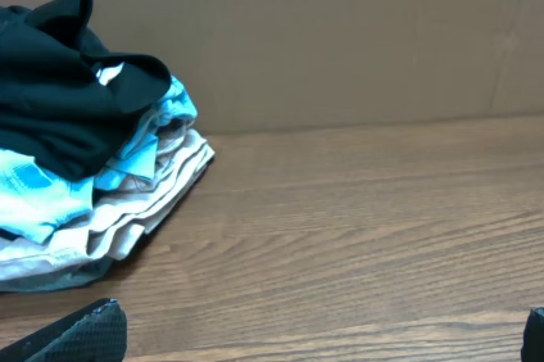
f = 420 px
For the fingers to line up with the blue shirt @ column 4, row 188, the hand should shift twenty-three centimetres to the left.
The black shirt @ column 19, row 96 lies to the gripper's left.
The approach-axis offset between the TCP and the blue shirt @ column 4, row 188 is nineteen centimetres.
